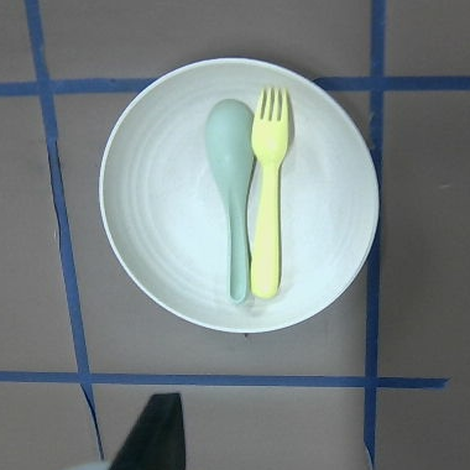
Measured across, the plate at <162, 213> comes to 19.6 centimetres.
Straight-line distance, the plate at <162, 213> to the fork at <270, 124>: 10.9 centimetres.
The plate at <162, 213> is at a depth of 43.7 centimetres.
